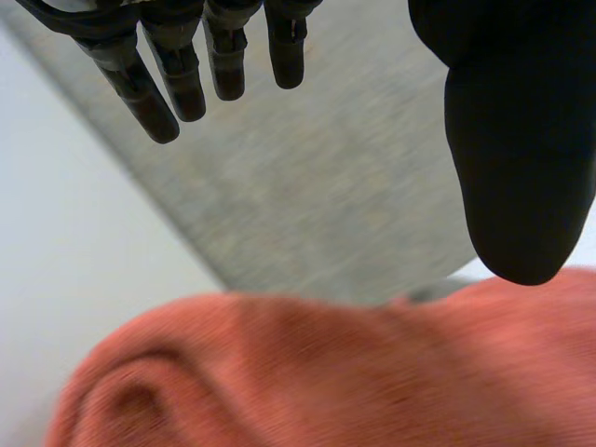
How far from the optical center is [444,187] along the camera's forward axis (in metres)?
0.55

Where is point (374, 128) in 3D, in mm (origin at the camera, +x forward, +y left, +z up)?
(528, -110, 141)

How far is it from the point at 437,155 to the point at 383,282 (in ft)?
0.70

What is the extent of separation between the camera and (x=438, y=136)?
1.716 ft

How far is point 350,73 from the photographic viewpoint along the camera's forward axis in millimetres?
511

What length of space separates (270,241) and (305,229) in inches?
2.36

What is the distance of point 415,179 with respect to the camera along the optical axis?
21.38 inches

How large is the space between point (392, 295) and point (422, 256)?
0.08 metres

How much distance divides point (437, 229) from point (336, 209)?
159mm

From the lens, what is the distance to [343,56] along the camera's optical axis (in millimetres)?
506

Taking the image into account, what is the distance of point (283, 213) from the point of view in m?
0.57

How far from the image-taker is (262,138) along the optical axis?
0.54 m

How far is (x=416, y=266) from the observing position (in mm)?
584

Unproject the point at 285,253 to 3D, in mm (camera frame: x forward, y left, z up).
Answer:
(588, 22, -44)

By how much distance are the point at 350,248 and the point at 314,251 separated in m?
0.06

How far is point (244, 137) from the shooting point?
542 mm

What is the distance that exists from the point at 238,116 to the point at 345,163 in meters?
0.17

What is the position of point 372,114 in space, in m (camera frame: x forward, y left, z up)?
(0.524, -0.106, 0.162)
